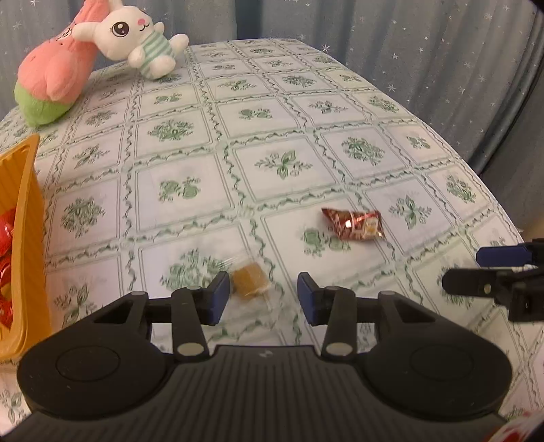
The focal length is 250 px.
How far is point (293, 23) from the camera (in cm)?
53.6
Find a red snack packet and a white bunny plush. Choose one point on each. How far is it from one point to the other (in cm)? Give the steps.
Red snack packet: pixel (359, 226), depth ~ 18.6 cm
White bunny plush: pixel (127, 34), depth ~ 26.4 cm
Gap across the image ~ 39.4 cm
Depth gap = 26.4 - 18.6 = 7.8 cm
Distance = sqrt(gap across the image**2 + depth gap**2) = sqrt(39.4**2 + 7.8**2) = 40.2 cm
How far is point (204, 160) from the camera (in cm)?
23.6
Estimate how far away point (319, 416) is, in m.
0.04
